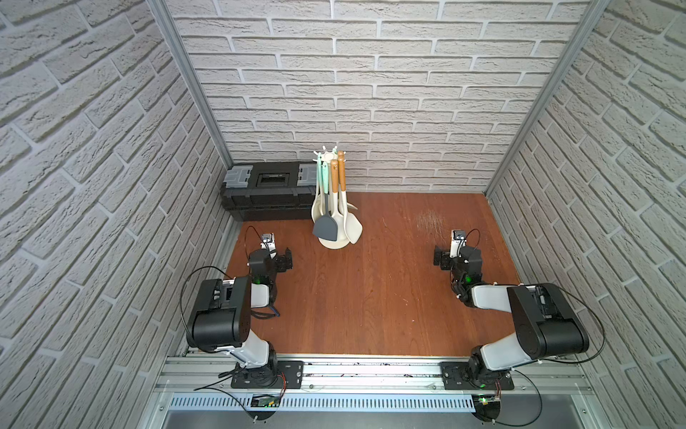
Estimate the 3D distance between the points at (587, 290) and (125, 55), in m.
1.353
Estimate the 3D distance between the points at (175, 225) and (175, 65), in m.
0.494
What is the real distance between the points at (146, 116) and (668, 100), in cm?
121.6
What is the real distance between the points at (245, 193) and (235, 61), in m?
0.438
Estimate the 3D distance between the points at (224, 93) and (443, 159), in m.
0.898
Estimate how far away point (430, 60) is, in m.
0.828
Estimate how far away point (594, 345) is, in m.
0.722
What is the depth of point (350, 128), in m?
1.021
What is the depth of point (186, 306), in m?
0.865
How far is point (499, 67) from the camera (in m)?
0.845
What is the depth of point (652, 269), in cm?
58.0
